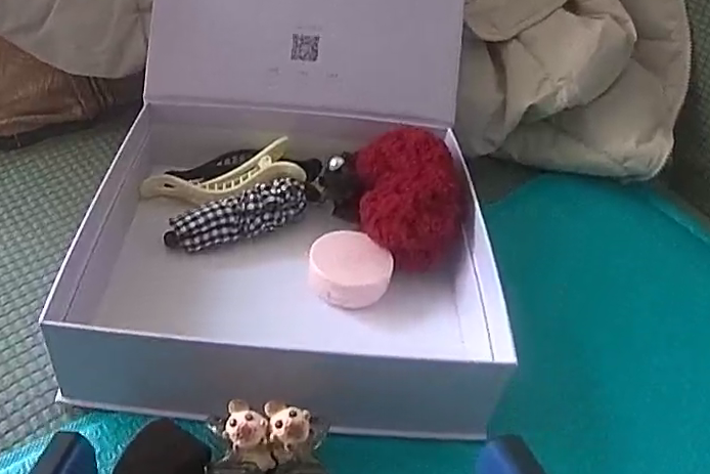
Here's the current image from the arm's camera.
Copying the photo's arrangement of the red scrunchie and the checked bow onto a shelf, which side would the red scrunchie occupy, right or left?
Right.
If I put my fingers on the right side of the red scrunchie, from the camera's view, are they between the red scrunchie and the checked bow?
No.
